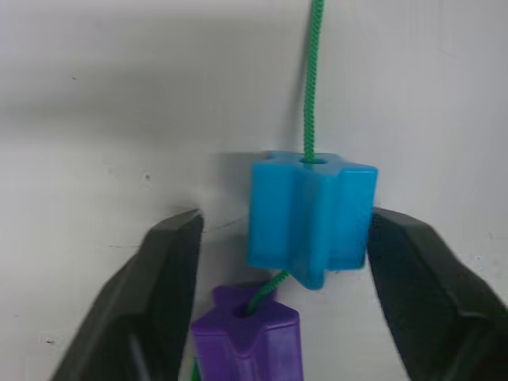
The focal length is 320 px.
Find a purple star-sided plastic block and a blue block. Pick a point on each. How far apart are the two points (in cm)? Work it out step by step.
Purple star-sided plastic block: pixel (256, 347), depth ≈ 8.5 cm
Blue block: pixel (311, 209), depth ≈ 7.5 cm
Offset across the image ≈ 4.0 cm
Depth offset = 8.5 - 7.5 = 1.0 cm
Distance = sqrt(offset across the image^2 + depth offset^2) = sqrt(4.0^2 + 1.0^2) = 4.1 cm
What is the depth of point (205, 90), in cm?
9.1
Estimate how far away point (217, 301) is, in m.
0.097
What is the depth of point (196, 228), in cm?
8.7
